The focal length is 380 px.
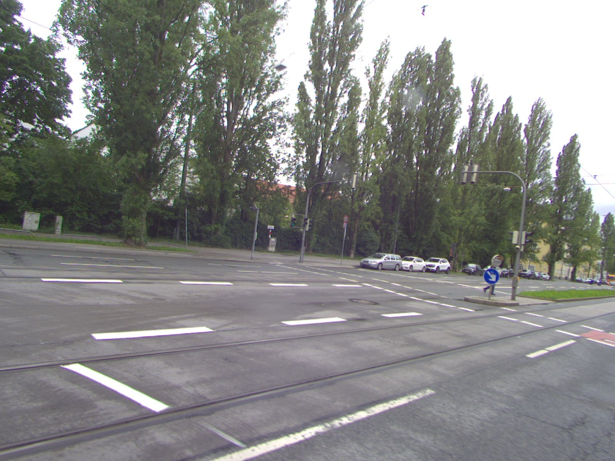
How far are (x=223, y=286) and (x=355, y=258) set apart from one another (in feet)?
107

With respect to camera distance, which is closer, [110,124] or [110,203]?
[110,124]

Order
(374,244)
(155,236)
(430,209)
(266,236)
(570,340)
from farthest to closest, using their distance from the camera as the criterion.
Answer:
(430,209)
(374,244)
(266,236)
(155,236)
(570,340)

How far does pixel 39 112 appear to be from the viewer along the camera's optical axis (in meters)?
33.9

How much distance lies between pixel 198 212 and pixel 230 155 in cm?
500

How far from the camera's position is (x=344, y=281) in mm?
15819

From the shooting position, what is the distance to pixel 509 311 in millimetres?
12124

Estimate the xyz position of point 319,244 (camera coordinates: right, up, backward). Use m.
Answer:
(1.28, -1.42, -39.59)

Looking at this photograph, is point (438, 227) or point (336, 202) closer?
point (336, 202)

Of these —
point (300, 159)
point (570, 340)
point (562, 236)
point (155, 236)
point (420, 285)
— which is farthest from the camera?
point (562, 236)

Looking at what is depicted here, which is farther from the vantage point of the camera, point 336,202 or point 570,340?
point 336,202

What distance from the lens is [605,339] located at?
29.4ft

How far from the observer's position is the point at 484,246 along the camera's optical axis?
216 feet

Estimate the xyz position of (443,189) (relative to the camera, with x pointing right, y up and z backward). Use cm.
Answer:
(1709, 494, -4749)

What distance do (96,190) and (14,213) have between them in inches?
187

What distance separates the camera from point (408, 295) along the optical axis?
14.0 metres

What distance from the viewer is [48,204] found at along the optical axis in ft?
81.0

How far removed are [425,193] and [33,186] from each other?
1629 inches

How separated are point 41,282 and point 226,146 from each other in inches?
942

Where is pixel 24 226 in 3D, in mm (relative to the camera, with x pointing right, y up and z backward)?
(-16787, 217, -22856)

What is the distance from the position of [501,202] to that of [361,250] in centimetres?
4188

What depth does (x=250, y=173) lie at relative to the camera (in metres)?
36.5

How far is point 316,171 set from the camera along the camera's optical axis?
36.1 meters
